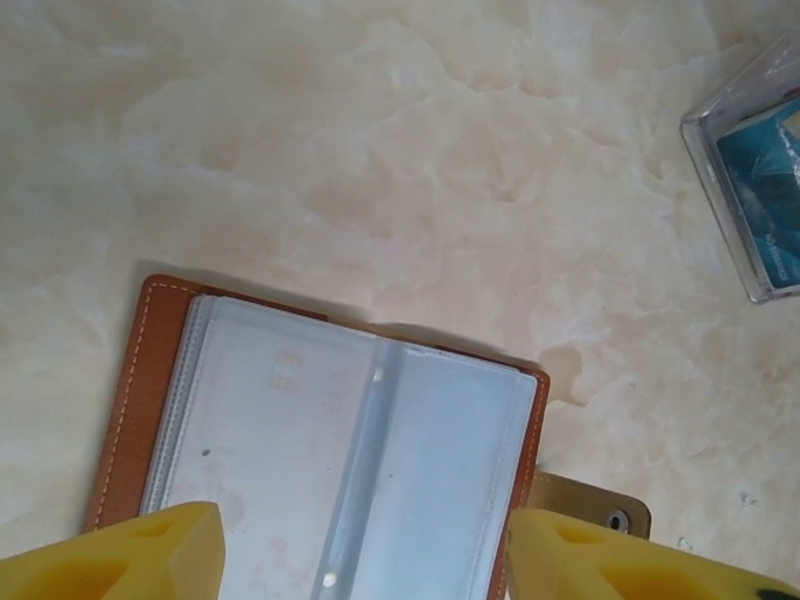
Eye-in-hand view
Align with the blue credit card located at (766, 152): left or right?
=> Right.
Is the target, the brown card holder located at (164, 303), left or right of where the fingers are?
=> Left.
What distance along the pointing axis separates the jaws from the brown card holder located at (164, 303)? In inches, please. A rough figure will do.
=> 3 inches.
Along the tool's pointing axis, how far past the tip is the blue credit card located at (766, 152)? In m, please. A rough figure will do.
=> 0.19 meters.
